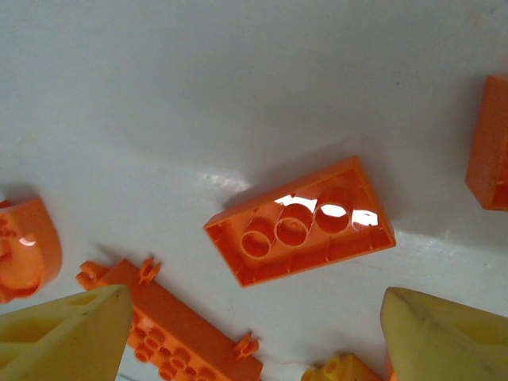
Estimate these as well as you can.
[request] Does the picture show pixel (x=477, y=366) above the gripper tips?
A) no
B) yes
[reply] A) no
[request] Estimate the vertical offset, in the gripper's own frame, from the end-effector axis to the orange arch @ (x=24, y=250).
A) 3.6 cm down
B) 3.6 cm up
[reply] A) 3.6 cm down
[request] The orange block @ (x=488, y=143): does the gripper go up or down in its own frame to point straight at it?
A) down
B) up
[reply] B) up
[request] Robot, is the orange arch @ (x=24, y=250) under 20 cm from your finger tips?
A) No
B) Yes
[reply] B) Yes
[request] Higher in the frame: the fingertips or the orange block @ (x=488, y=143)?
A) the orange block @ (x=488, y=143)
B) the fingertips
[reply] A) the orange block @ (x=488, y=143)
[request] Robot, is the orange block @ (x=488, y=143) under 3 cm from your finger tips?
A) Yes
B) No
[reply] B) No
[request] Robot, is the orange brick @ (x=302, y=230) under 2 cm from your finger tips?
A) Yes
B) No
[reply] B) No
